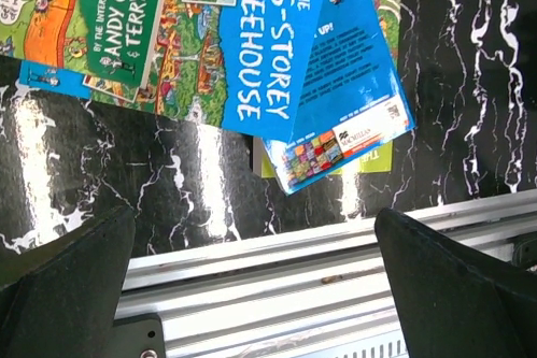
If only the blue book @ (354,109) can be moved, which way, right or left, should it go in the camera image to line up with the gripper?
[A] right [B] left
[B] left
Sweeping your eyes across from the right edge, would the blue book be seen before or after the midpoint?
[A] after [B] before
[B] before
